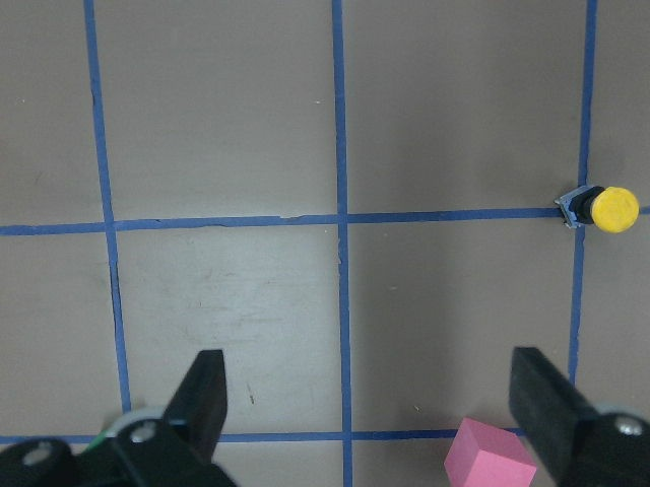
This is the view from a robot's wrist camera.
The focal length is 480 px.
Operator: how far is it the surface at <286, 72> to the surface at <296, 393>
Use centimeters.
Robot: Estimated: 33.2 cm.
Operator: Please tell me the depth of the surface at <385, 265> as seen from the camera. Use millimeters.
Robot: Looks like 489 mm.
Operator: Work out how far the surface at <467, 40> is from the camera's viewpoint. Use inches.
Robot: Its depth is about 17.9 in.
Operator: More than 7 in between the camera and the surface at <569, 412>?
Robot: no
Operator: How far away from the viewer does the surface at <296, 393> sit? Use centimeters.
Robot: Its depth is about 51.2 cm.
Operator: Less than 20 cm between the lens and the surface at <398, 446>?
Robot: no
